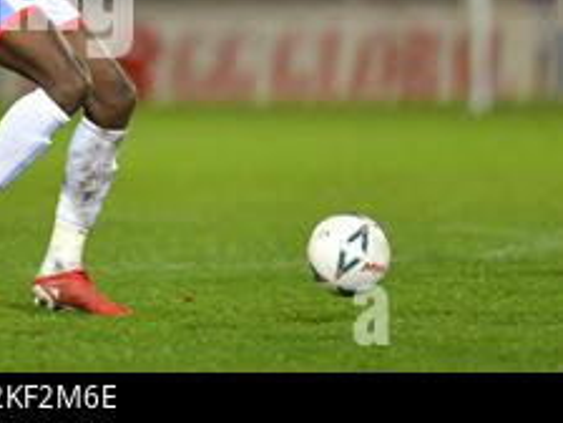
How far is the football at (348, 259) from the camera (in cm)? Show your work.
Endpoints: (305, 254), (391, 254)
Actual size ≈ 29.3 cm
Size in the image = 391 - 305 = 86 px
Focal length ≈ 4590 px
Depth = focal length · actual size / size in the image = 4590 · 29.3 / 86 = 1563.8 cm
